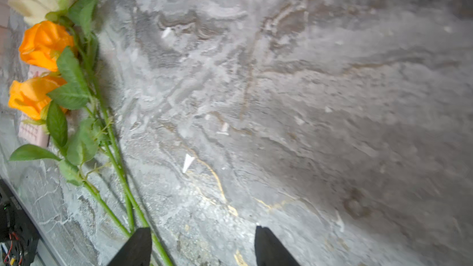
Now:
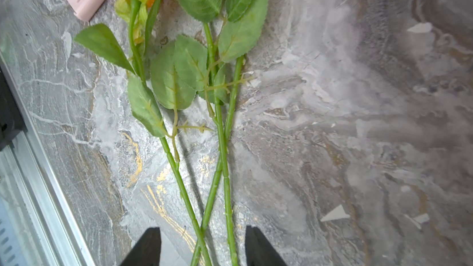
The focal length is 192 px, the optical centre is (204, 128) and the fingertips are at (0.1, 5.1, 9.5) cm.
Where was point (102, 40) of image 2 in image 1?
[26, 152]
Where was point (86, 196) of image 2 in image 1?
[77, 258]
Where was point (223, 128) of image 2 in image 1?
[113, 155]
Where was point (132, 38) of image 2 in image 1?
[55, 140]
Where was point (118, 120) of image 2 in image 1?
[75, 193]
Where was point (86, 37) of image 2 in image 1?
[16, 156]
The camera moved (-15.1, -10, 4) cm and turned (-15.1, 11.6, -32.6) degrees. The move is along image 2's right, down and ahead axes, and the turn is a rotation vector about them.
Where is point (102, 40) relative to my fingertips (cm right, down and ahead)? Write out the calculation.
Match in image 1: (26, 152)
Lens distortion: small
With the camera's turn undone = (26, 152) rotated by (15.1, -11.6, 32.6) degrees = (-46, -47)
Parallax in x = -46 − 102 = -148 px
Pixels from centre = -46 − 204 = -250 px
Depth = (focal length × move right − pixels from centre × move ahead) ÷ parallax = (192 × (-15.1) − (-250) × 4) ÷ (-148) = (-2899.2 − (-1000)) ÷ (-148) = -1899.2 ÷ (-148) = 12.8 cm
Right of the camera ≈ -6.8 cm
Down from the camera ≈ -5.5 cm
From the fingertips = (right, down, depth) − fingertips = (-6.8, -5.5, 12.8) − (0.1, 5.1, 9.5) = (-6.9, -10.6, 3.3) cm
Between the fingers? no
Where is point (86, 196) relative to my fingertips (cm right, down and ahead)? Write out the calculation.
Match in image 1: (77, 258)
Lens distortion: small
With the camera's turn undone = (77, 258) rotated by (15.1, -11.6, 32.6) degrees = (-16, 110)
Parallax in x = -16 − 86 = -102 px
Pixels from centre = -16 − 204 = -220 px
Depth = (focal length × move right − pixels from centre × move ahead) ÷ parallax = (192 × (-15.1) − (-220) × 4) ÷ (-102) = (-2899.2 − (-880)) ÷ (-102) = -2019.2 ÷ (-102) = 19.8 cm
Right of the camera ≈ -12.2 cm
Down from the camera ≈ 6.6 cm
From the fingertips = (right, down, depth) − fingertips = (-12.2, 6.6, 19.8) − (0.1, 5.1, 9.5) = (-12.3, 1.5, 10.3) cm
Between the fingers? no
